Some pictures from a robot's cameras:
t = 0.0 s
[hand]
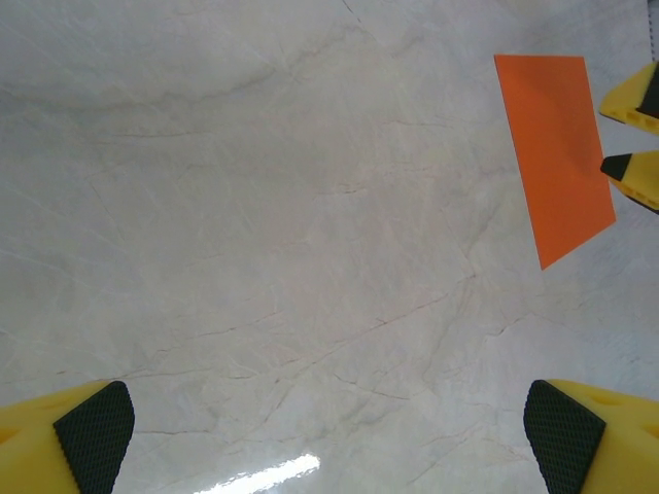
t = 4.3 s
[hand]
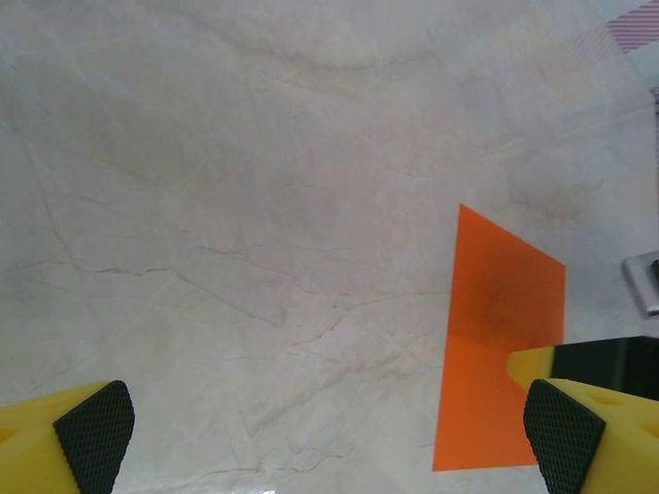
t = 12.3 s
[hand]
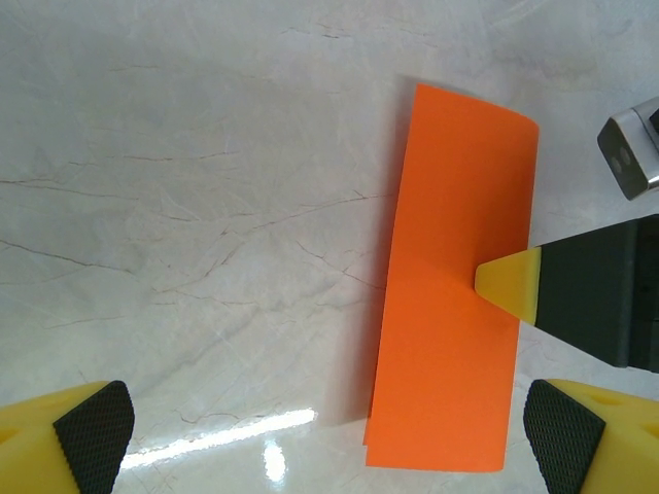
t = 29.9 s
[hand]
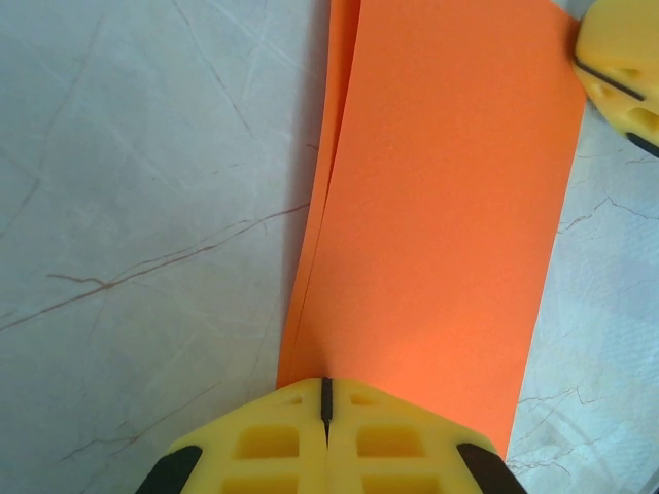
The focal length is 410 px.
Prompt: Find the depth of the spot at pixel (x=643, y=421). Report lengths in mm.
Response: approximately 252 mm

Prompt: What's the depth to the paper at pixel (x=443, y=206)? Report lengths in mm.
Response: approximately 100 mm

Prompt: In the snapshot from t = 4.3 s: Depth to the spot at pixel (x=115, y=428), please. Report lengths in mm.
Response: approximately 87 mm

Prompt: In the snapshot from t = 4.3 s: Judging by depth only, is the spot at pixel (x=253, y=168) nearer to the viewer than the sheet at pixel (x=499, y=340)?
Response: yes

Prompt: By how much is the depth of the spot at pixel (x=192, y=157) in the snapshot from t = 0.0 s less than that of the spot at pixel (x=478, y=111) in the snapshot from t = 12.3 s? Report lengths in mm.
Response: 43 mm

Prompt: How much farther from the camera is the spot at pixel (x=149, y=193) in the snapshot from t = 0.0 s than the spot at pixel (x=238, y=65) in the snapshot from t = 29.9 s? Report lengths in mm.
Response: 103 mm

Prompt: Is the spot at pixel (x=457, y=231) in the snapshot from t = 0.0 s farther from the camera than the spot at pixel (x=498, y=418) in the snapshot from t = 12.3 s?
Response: yes

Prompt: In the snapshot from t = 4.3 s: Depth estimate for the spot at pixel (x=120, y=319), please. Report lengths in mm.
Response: approximately 159 mm

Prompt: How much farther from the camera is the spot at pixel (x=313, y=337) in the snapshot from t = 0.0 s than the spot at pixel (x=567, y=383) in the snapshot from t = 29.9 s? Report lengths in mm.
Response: 39 mm

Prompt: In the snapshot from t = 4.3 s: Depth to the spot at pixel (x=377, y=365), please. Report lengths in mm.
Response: approximately 242 mm

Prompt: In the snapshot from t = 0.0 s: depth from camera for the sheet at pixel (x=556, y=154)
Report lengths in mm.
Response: approximately 391 mm

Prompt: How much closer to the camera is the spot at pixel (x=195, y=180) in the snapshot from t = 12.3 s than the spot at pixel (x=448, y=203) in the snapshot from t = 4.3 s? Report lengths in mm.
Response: 139 mm

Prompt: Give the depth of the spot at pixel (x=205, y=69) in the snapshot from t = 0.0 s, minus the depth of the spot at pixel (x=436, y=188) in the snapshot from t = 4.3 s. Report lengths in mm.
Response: -103 mm

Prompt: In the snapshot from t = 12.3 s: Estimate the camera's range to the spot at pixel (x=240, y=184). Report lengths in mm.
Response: approximately 171 mm

